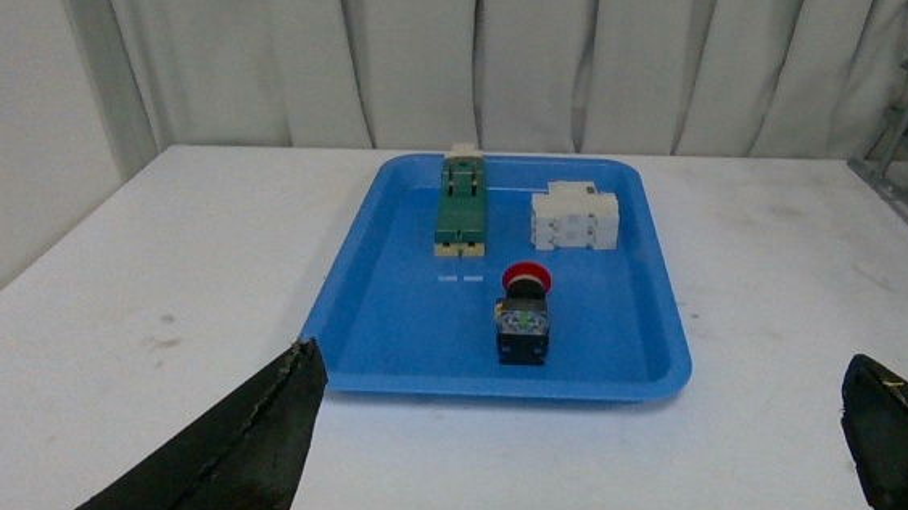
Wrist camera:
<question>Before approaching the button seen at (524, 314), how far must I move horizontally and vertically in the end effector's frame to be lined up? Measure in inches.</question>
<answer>You'd move 0.1 in to the left and 8.7 in down.</answer>
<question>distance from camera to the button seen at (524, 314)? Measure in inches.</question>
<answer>18.0 in from the camera.</answer>
